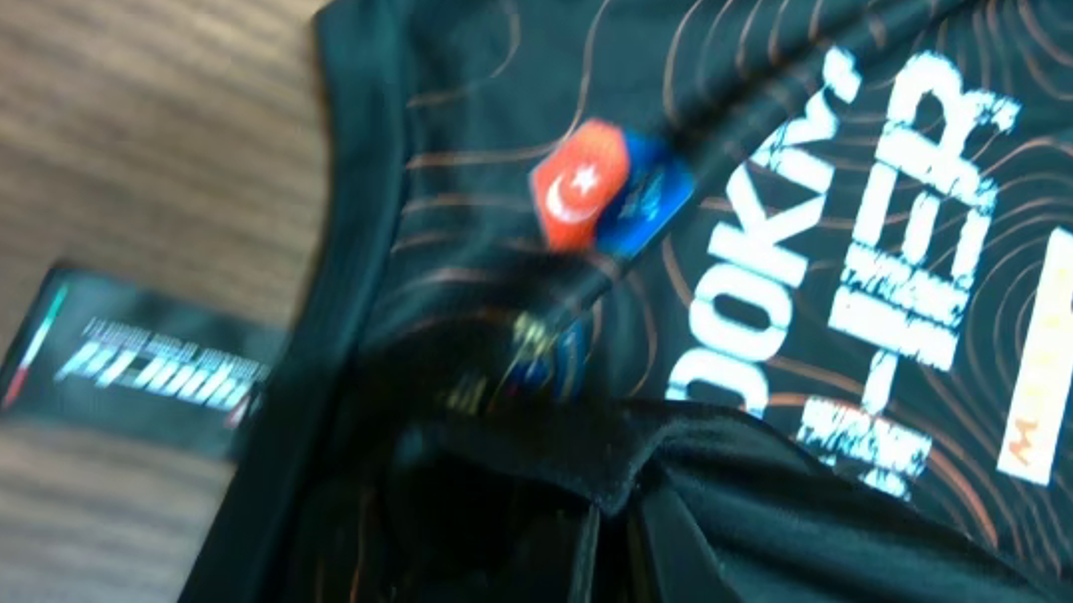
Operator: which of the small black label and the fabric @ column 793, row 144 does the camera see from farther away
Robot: The fabric
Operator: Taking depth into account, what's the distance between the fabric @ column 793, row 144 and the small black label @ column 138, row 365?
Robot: 170 mm
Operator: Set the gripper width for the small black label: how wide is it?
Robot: 28 mm
